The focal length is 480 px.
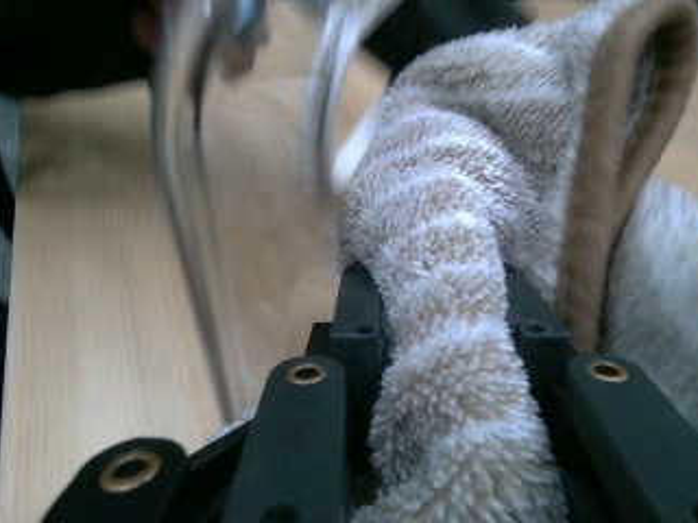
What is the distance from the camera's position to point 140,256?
0.212 metres

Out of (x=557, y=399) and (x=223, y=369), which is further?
(x=223, y=369)

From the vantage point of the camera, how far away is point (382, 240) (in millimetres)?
89

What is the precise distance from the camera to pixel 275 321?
0.627 ft

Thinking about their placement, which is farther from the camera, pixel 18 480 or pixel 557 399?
pixel 18 480

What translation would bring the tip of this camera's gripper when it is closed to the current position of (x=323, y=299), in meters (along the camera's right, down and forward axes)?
(-0.029, 0.009, 0.088)

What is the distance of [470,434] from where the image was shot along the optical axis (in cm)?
6.3

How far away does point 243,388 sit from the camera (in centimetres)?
17.1

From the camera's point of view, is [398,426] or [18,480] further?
[18,480]

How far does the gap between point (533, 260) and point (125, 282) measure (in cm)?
16.6

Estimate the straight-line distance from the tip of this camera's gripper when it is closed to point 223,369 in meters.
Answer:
0.096

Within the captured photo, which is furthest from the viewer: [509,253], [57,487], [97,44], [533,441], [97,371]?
[97,44]

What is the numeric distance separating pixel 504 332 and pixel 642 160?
5.2cm

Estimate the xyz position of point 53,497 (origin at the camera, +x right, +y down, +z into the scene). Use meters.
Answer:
(-0.086, 0.069, 0.145)

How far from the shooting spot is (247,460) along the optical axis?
5.4 centimetres

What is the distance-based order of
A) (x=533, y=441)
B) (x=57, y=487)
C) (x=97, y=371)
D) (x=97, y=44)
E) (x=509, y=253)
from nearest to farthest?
(x=533, y=441)
(x=509, y=253)
(x=57, y=487)
(x=97, y=371)
(x=97, y=44)

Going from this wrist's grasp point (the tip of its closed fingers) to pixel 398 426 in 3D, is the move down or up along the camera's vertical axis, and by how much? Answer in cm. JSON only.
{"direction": "down", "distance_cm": 1.8}

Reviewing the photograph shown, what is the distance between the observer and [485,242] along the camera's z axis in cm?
8.2

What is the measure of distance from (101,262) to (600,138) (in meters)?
0.195

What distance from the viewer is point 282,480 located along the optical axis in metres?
0.051

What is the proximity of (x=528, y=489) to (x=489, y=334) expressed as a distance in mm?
22

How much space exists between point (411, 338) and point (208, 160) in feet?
0.702

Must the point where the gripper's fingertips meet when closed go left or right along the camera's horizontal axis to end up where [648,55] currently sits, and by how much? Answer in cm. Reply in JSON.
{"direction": "right", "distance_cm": 4.3}

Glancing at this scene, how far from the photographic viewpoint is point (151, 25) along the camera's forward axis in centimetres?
19.4

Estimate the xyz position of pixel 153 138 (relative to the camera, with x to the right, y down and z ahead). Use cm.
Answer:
(-10.8, -6.8, 27.3)

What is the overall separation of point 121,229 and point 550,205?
0.625 feet

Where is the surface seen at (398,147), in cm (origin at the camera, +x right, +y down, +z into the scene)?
(1.0, -2.3, 9.6)
